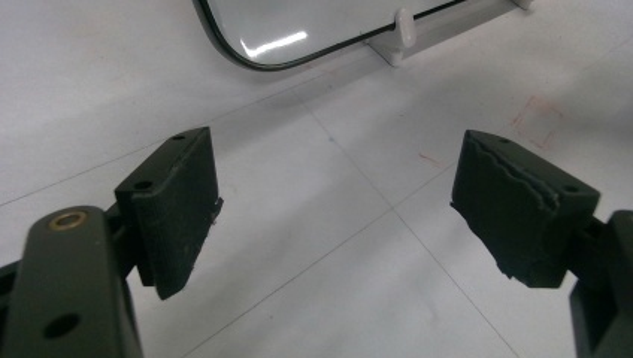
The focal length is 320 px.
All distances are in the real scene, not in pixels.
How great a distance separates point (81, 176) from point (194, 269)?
0.222 ft

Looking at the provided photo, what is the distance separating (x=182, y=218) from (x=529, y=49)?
29.6 cm

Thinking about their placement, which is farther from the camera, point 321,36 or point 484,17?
point 484,17

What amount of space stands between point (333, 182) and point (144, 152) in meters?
0.093

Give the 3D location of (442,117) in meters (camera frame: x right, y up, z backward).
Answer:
(0.080, 0.039, -0.203)

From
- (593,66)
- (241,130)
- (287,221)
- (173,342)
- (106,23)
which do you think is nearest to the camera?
(173,342)

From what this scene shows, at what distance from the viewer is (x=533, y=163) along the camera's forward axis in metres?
0.081

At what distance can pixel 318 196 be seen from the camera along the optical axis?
16.0 centimetres

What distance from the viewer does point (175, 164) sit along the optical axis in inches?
3.16

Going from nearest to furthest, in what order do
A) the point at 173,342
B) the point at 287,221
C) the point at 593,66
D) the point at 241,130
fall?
the point at 173,342, the point at 287,221, the point at 241,130, the point at 593,66

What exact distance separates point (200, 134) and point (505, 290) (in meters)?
0.152

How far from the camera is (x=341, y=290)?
138 mm

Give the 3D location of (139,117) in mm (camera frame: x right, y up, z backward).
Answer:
(-90, 31, -165)

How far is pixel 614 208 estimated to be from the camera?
0.191m

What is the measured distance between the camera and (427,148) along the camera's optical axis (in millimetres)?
188

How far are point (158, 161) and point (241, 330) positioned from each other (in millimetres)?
76

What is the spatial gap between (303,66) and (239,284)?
0.450 ft

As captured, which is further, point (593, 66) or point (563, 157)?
point (593, 66)

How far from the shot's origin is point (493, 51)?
0.249m

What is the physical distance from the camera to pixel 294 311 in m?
0.131

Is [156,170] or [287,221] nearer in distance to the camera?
[156,170]

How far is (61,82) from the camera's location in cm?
16.6

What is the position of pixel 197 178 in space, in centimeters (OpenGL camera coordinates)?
(-3.3, 0.0, -9.2)
